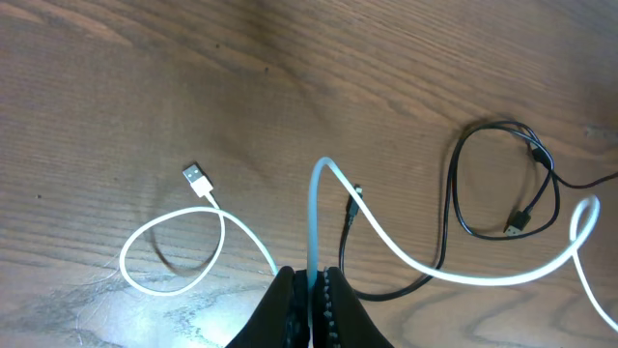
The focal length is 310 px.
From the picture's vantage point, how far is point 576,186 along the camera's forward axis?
16.44 inches

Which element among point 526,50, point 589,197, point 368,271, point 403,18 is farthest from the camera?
point 589,197

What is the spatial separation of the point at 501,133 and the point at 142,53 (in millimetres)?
393

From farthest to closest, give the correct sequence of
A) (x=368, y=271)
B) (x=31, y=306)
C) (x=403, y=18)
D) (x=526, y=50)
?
(x=526, y=50)
(x=403, y=18)
(x=368, y=271)
(x=31, y=306)

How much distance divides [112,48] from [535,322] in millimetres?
541

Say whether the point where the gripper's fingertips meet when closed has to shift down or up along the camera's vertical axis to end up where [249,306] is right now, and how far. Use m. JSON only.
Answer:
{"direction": "down", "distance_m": 0.083}

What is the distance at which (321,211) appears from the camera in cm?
30.1

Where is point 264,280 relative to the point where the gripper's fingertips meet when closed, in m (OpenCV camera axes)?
(-0.042, 0.062, 0.187)

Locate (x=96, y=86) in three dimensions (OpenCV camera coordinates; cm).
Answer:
(-17.0, -6.9, 24.5)

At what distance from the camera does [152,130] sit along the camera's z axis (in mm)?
256

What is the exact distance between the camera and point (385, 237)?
1.059 feet

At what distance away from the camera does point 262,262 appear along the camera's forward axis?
0.924 ft

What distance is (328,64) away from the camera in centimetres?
30.9

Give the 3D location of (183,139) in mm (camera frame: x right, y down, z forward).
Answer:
(-108, -29, 264)

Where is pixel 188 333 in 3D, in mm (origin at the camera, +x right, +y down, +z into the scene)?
(-103, 132, 260)

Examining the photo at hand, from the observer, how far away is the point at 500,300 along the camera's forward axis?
1.213 feet

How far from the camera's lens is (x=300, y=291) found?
0.084 metres

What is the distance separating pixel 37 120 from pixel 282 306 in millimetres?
266

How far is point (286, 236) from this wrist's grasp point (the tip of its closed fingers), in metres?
0.197

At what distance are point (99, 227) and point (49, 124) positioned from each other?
0.086m

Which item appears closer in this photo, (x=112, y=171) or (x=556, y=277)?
(x=112, y=171)

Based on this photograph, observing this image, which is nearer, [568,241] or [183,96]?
[183,96]

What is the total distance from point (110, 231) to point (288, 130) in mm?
168

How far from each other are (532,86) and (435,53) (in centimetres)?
15.3

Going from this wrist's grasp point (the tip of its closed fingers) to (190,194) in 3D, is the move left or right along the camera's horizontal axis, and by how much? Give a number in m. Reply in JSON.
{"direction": "left", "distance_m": 0.101}

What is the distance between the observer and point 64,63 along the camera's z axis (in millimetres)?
238
